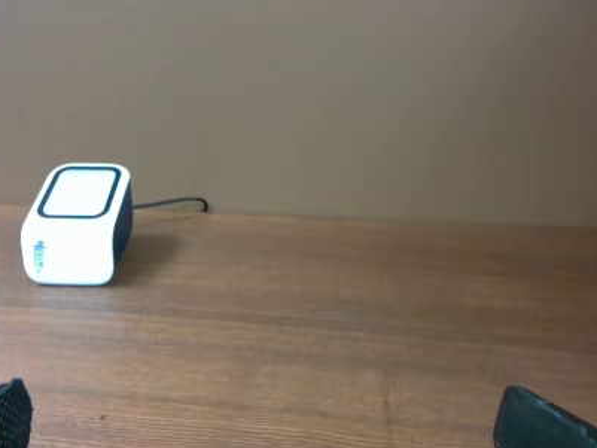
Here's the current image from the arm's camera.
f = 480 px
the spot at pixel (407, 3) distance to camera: 529 millimeters.
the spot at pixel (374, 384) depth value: 361 millimeters.
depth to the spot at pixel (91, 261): 449 millimeters.
